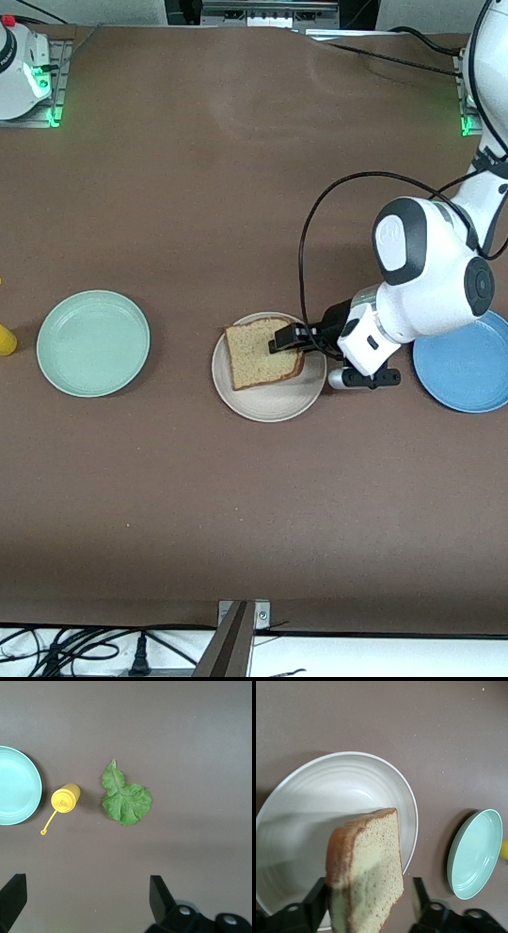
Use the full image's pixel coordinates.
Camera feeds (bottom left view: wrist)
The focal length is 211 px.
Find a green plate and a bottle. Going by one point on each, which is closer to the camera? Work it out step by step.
Green plate: pixel (2, 786), depth ~ 54.0 cm
Bottle: pixel (65, 799), depth ~ 39.7 cm
Depths: 39.7 < 54.0
Closer to the camera: bottle
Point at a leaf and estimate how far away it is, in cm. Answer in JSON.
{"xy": [125, 796], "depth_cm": 53.5}
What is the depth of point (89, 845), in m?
0.575
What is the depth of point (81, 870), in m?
0.590
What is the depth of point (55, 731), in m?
0.516
